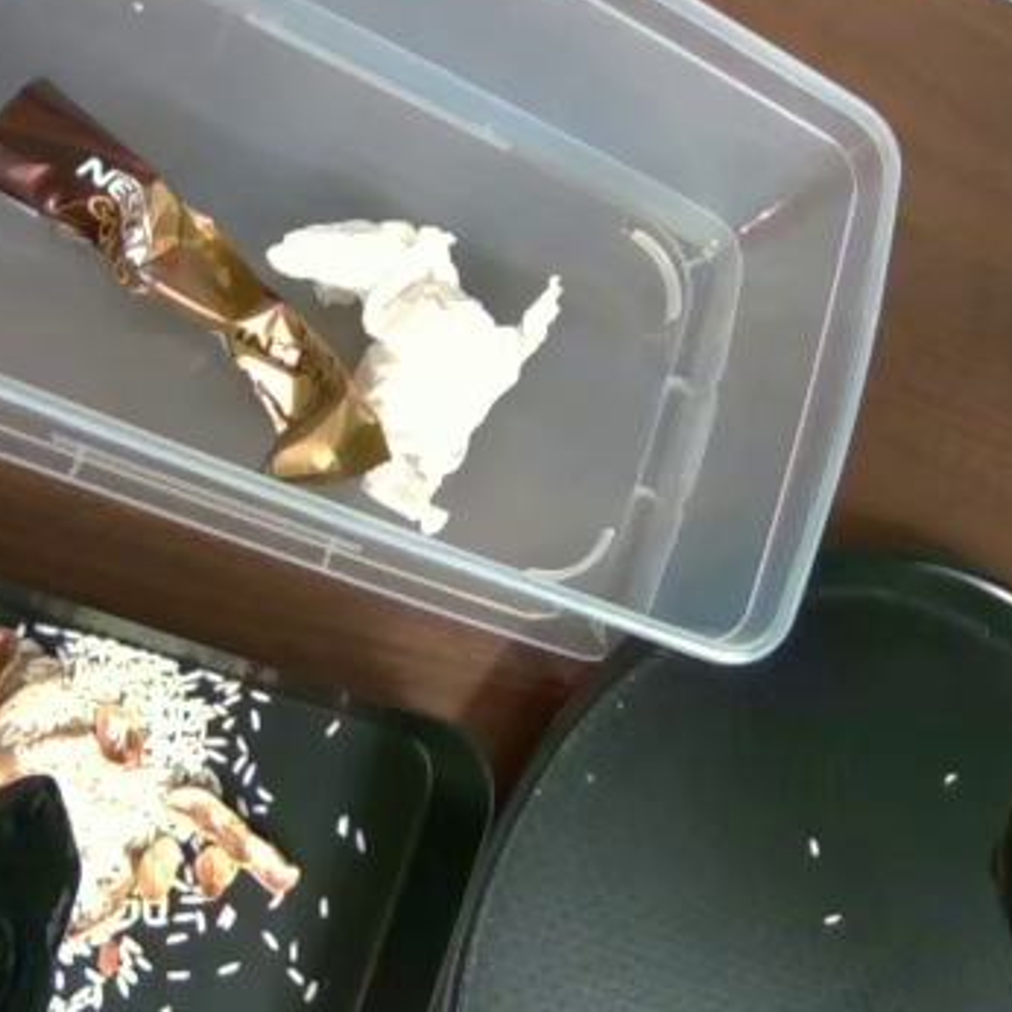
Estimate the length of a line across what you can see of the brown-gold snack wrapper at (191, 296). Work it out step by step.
Real size ≈ 14.5 cm
Edge pixels: (2, 112), (366, 468)
Size in pixels = √((366 - 2)² + (468 - 112)²) = 509 px
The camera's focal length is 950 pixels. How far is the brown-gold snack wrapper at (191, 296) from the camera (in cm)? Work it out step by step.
Depth = focal length · real size / size in pixels = 950 · 14.5 / 509 = 27.1 cm
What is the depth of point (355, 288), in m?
0.311
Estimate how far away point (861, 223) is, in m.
0.305
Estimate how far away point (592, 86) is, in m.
0.339
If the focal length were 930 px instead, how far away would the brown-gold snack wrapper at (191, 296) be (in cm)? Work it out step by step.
Depth = focal length · real size / size in pixels = 930 · 14.5 / 509 = 26.5 cm
